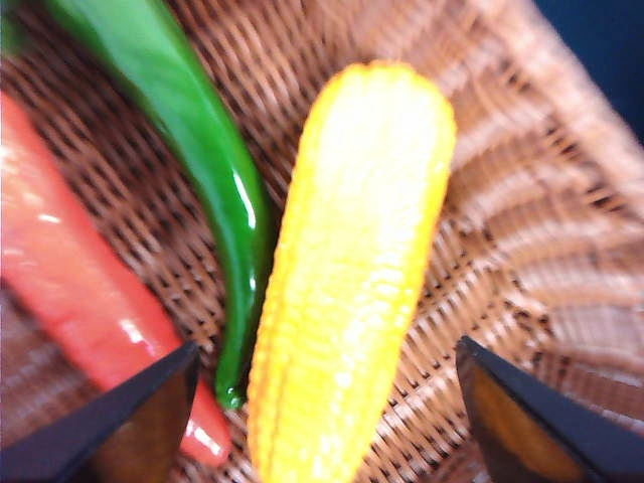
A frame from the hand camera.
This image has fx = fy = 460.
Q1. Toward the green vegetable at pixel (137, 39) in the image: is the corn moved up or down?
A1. up

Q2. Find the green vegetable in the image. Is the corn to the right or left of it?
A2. right

